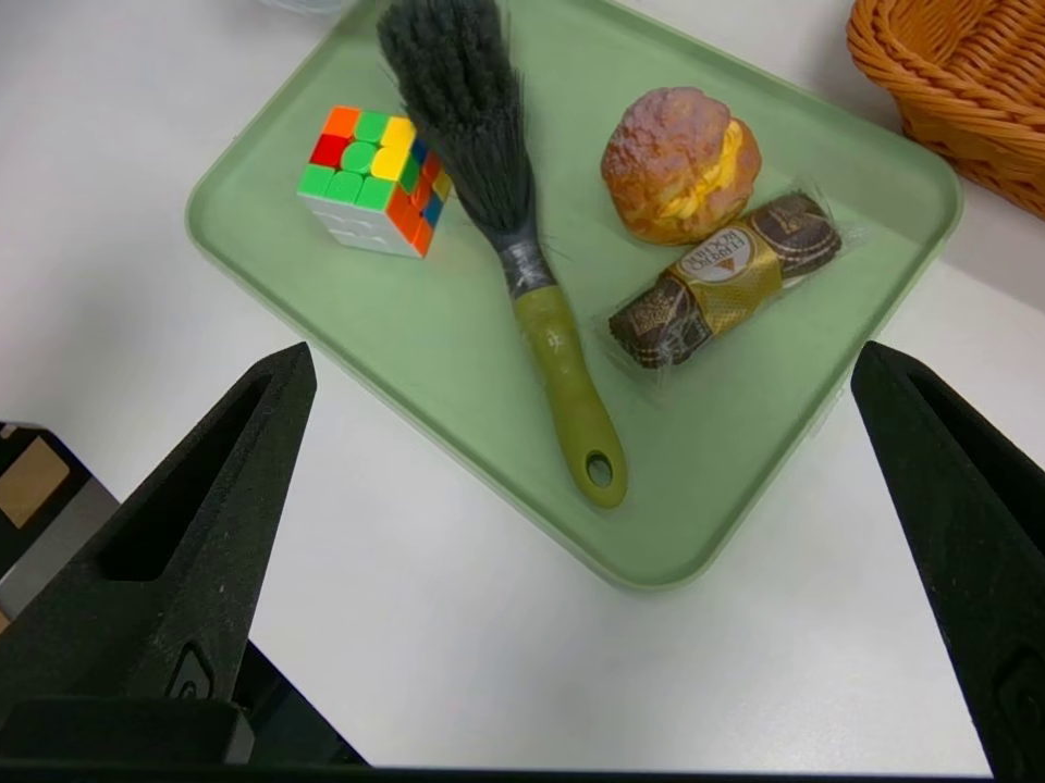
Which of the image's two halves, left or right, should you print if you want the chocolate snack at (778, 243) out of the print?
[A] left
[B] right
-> A
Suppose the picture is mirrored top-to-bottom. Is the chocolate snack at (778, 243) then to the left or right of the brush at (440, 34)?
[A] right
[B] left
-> A
